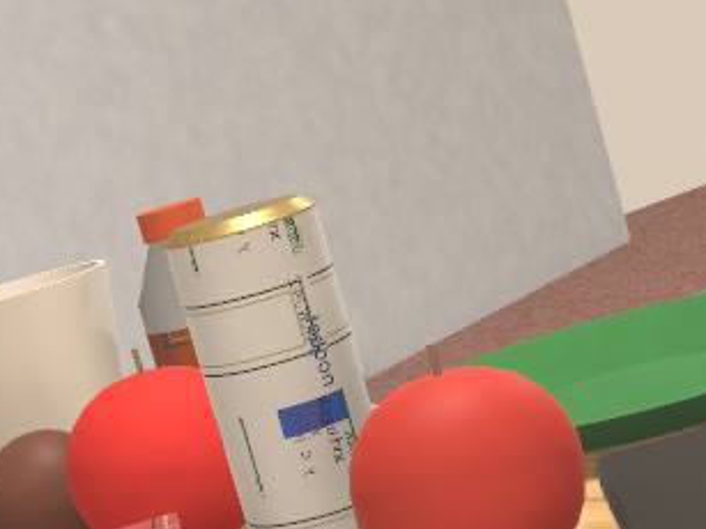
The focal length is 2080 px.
[request] In three-dimensional space, how far apart are the plate @ column 691, row 355 and the spot at column 267, row 203?
[reply] 28.4 centimetres
[request] how far apart the spot at column 293, row 403 and the spot at column 541, row 500
[reply] 9.6 centimetres
[request] How far is it from the spot at column 624, row 348 over to the spot at column 12, row 387?
[reply] 27.6 centimetres
[request] In this picture, how far from the camera is the plate @ column 691, row 355?
[reply] 91.9 centimetres
